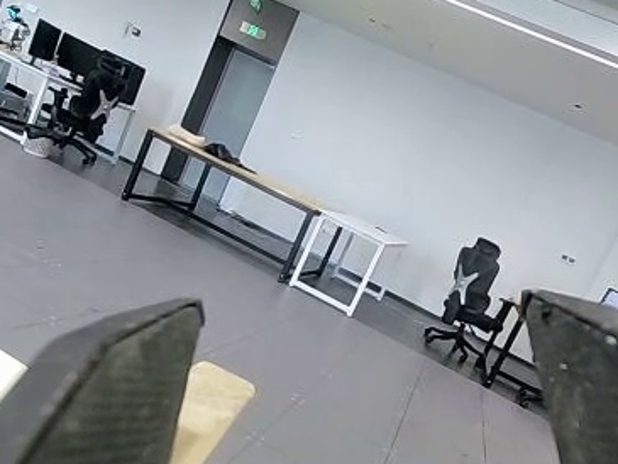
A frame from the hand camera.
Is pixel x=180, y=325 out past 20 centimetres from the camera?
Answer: no
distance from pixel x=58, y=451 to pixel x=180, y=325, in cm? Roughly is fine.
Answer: 3 centimetres
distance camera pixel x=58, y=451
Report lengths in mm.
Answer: 62 millimetres
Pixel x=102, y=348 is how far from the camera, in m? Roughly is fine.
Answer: 0.07 metres
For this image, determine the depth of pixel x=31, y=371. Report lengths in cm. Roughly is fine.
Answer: 7 centimetres
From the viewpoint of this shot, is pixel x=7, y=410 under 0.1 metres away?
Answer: yes
